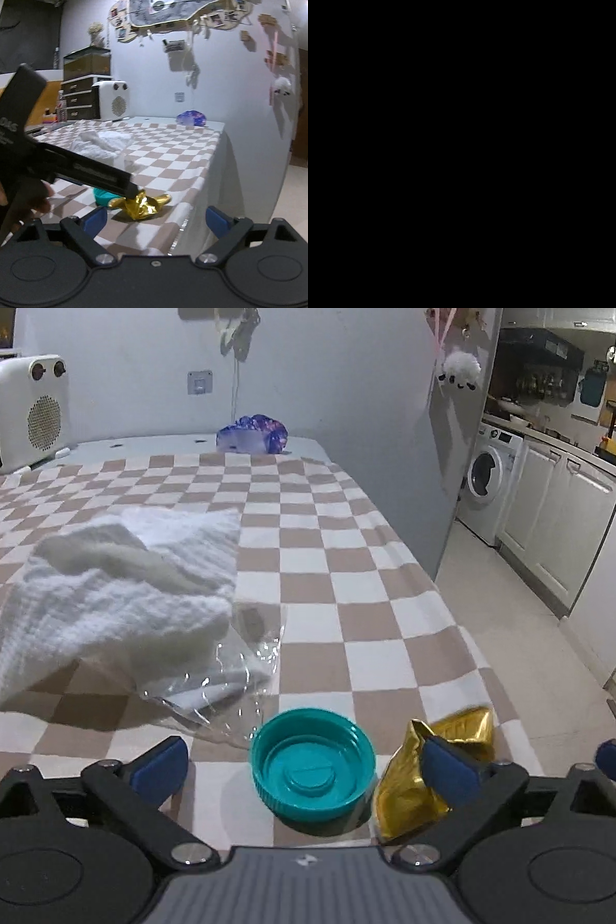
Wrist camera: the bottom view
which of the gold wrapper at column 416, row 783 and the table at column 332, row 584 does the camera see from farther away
The table, by depth.
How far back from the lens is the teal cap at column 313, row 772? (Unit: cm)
Somewhere near 14.5 cm.
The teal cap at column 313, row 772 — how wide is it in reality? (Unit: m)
Maybe 0.047 m.
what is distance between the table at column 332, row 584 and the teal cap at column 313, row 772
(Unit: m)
It comes to 0.170 m.
